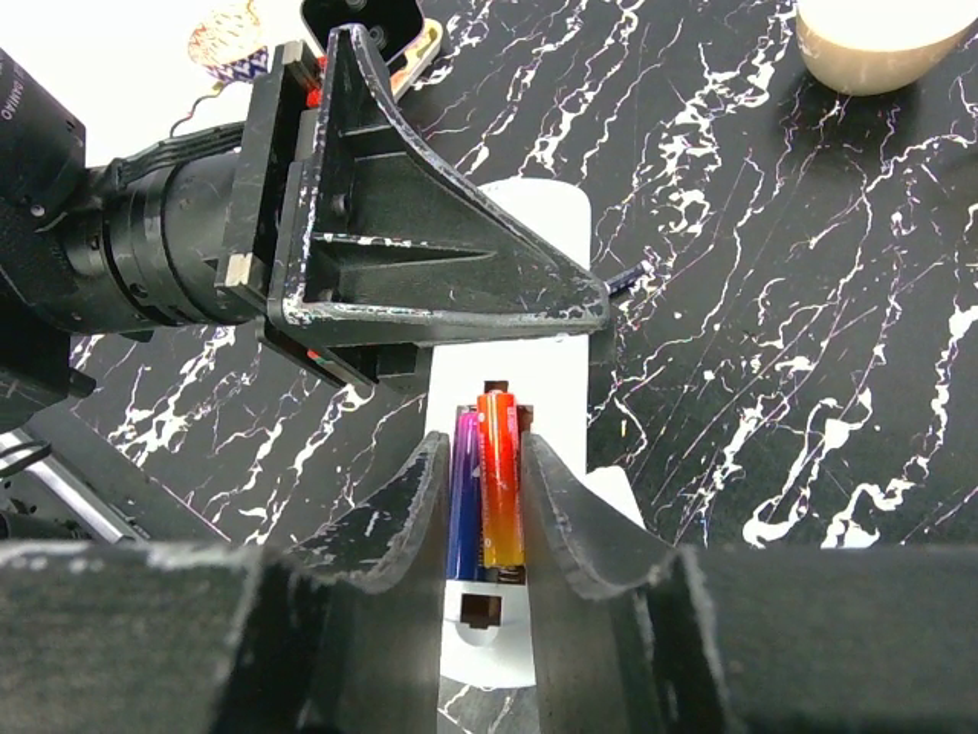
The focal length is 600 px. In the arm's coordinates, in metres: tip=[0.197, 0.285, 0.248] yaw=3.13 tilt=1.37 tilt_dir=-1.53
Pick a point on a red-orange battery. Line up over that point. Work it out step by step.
Red-orange battery: at (497, 405)
Where the gripper would land: (489, 452)
Gap right in the picture: about 0.002 m
Gap up in the picture: about 0.012 m
Picture right, in the arm's axes = (cos(yaw), sin(yaw)) = (cos(3.13), sin(3.13)) = (-1.000, 0.012)
Picture up, in the arm's axes = (-sin(yaw), cos(yaw)) = (-0.012, -1.000)
Move = gap right * picture right + gap up * picture up = 0.002 * (-1.000, 0.012) + 0.012 * (-0.012, -1.000) = (-0.002, -0.012) m
Goal = tip + move = (0.197, 0.285) + (-0.002, -0.012) = (0.195, 0.273) m
Distance to move = sqrt((-0.002)^2 + (-0.012)^2) = 0.012 m
Lined up already (within 0.02 m)? 0.012 < 0.02, so yes
